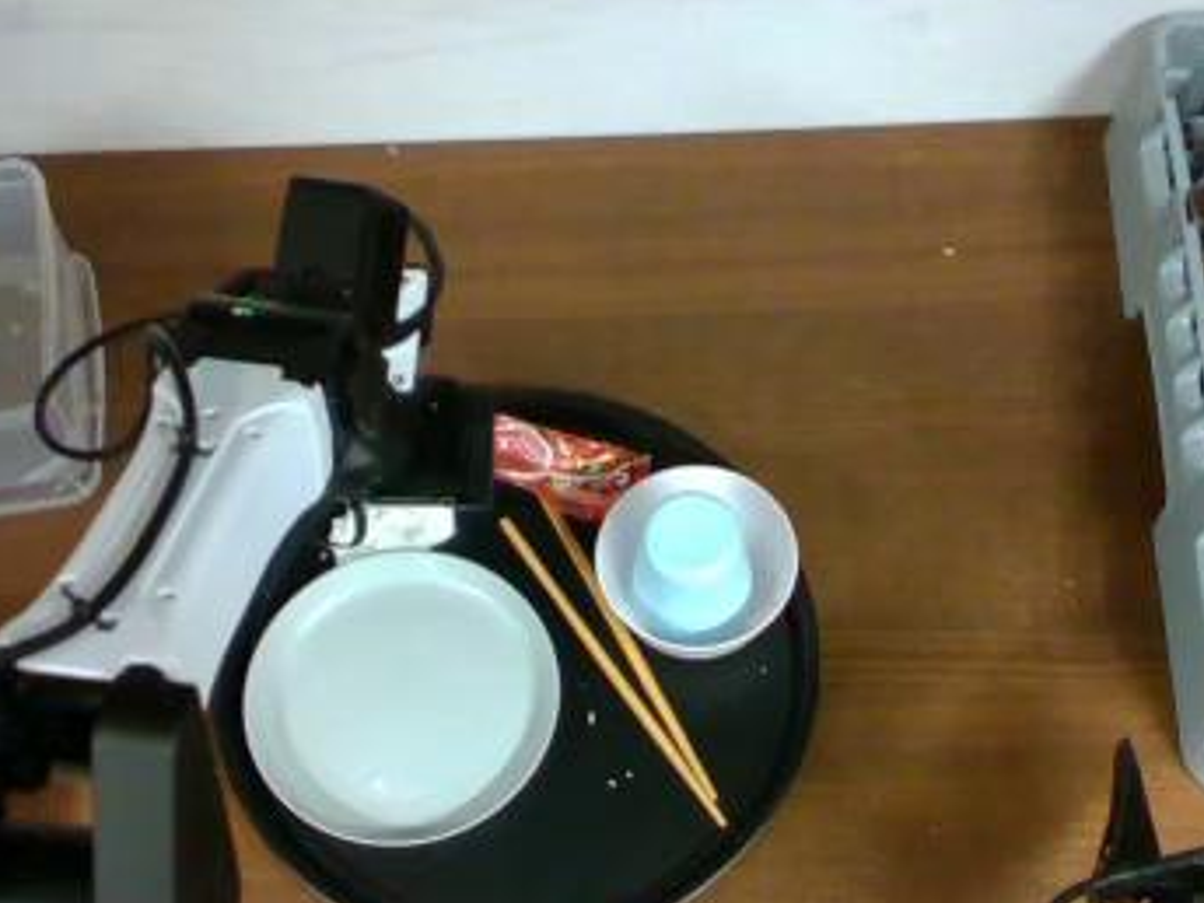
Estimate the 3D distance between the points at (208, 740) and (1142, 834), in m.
0.422
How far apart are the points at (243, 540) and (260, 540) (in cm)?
2.1
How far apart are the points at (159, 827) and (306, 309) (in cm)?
25.6
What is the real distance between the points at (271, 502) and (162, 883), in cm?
17.0
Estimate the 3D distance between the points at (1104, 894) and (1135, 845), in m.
0.031
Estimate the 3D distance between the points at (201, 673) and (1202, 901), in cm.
43.6
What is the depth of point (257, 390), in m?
0.619
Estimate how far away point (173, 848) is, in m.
0.494
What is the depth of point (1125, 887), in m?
0.723
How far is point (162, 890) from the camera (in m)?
0.499
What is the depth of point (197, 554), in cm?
55.2
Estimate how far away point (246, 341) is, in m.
0.643
